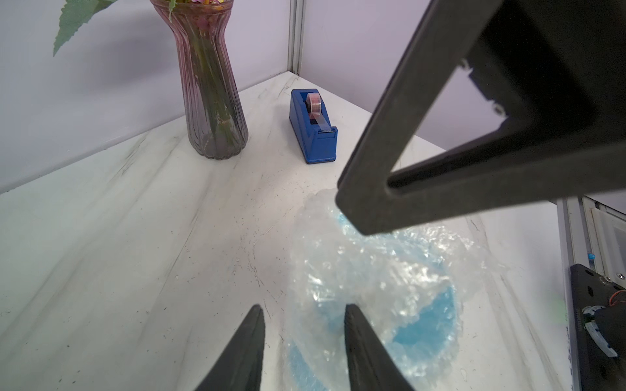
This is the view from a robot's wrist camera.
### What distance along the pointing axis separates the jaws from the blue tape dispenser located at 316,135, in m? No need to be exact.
roughly 0.32 meters

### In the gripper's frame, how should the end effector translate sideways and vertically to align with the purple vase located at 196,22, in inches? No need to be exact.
5 inches left; 5 inches up

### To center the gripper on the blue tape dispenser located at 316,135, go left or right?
right

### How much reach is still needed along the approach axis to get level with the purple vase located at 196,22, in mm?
roughly 251 millimeters

